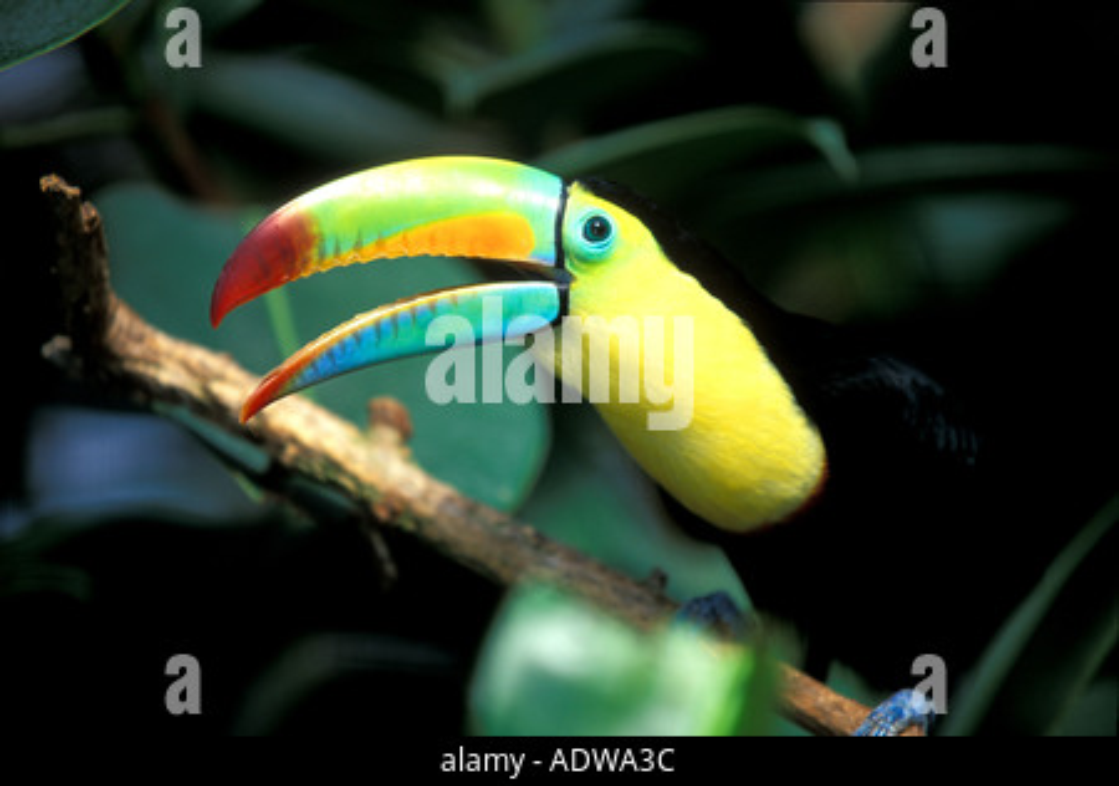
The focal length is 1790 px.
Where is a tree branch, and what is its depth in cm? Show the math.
Location: (341, 453)
Endpoints: (58, 289), (849, 730)
Size in the image = √((849 - 58)² + (730 - 289)²) = 906 px
True size ≈ 34.6 cm
Distance = focal length · true size / size in the image = 1790 · 34.6 / 906 = 68.4 cm
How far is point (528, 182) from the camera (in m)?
0.61
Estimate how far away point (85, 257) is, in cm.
63.2
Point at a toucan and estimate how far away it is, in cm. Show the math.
Location: (757, 389)
Endpoints: (324, 187), (1018, 590)
Size in the image = √((1018 - 324)² + (590 - 187)²) = 803 px
True size ≈ 29.1 cm
Distance = focal length · true size / size in the image = 1790 · 29.1 / 803 = 64.9 cm
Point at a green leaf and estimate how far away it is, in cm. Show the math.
Location: (180, 304)
Endpoints: (95, 200), (543, 458)
Size in the image = √((543 - 95)² + (458 - 200)²) = 517 px
True size ≈ 21.9 cm
Distance = focal length · true size / size in the image = 1790 · 21.9 / 517 = 75.8 cm
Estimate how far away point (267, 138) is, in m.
0.92
